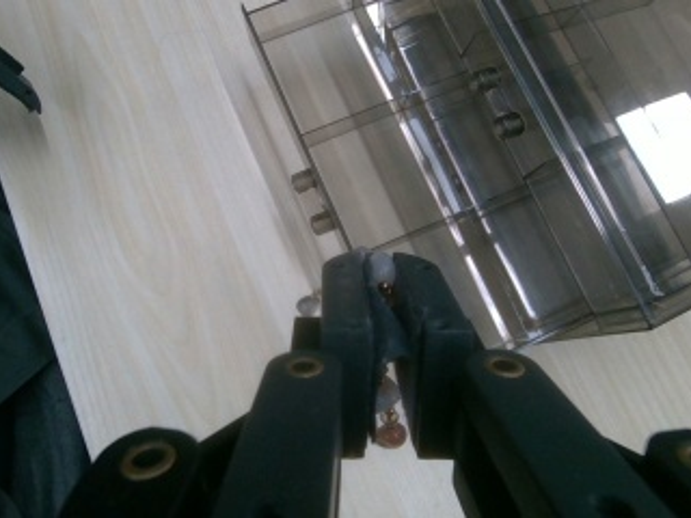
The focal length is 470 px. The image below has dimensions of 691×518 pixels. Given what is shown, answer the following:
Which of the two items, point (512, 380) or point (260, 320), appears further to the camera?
point (260, 320)

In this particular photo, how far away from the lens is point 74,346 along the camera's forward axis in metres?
0.25

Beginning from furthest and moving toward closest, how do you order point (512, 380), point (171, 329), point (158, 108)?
point (158, 108) > point (171, 329) > point (512, 380)

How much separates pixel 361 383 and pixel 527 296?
248mm

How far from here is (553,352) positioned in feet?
0.96

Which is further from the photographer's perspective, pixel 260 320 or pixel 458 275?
pixel 458 275

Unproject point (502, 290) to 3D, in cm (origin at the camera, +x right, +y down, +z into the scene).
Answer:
(9.8, 2.0, 29.7)

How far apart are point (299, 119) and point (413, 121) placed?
76mm

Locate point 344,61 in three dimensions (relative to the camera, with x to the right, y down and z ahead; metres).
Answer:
(-0.001, -0.133, 0.315)

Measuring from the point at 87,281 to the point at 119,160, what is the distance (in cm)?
7.4

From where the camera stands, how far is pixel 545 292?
0.988 ft

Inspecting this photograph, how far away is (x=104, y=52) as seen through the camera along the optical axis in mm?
288

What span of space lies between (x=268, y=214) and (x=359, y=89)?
0.11 meters

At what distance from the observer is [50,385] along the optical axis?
0.31 m

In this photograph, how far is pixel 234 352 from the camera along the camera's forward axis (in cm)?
26.1

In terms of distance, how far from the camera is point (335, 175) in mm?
295

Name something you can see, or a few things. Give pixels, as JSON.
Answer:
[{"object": "small beaded trinket", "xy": [387, 415]}]

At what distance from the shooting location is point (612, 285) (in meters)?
0.20
